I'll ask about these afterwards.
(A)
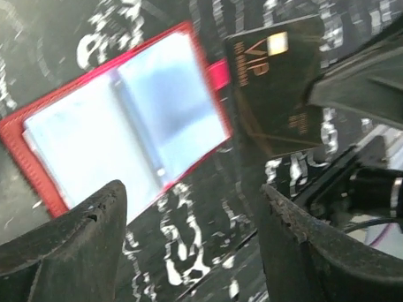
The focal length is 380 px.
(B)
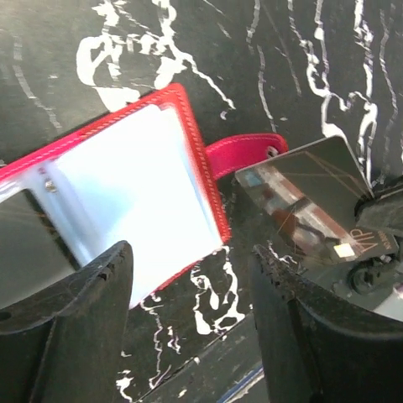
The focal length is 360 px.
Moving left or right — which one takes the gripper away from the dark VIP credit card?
Right.
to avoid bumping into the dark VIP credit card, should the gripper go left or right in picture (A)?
Left.
